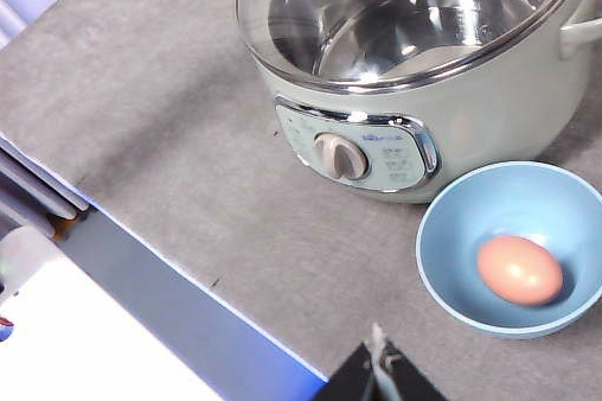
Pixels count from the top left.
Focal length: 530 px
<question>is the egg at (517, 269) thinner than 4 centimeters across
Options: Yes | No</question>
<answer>No</answer>
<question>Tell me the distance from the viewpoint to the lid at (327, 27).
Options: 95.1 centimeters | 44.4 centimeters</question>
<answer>44.4 centimeters</answer>
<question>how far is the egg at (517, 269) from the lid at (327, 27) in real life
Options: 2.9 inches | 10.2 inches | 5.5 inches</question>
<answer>10.2 inches</answer>
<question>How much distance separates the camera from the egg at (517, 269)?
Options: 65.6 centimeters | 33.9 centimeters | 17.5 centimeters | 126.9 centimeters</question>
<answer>33.9 centimeters</answer>
